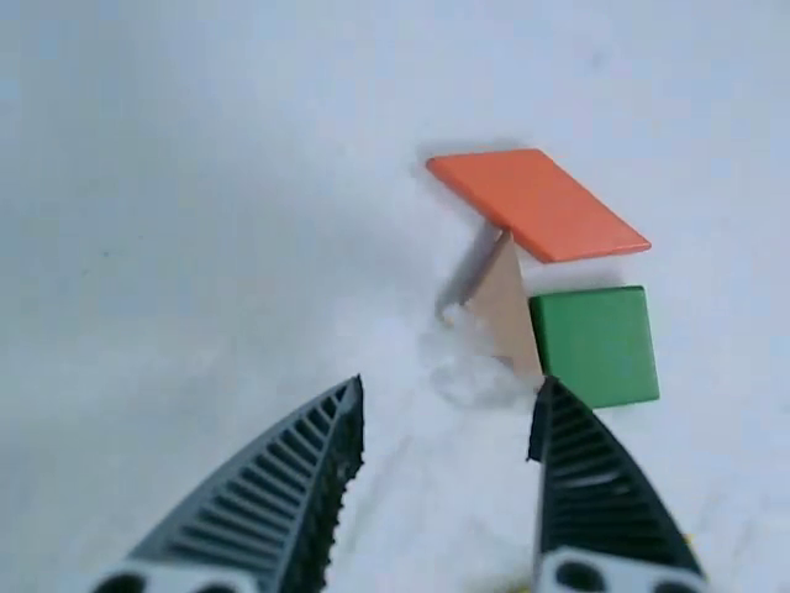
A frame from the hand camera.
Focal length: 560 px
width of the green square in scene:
0.037 m.
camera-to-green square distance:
0.179 m.
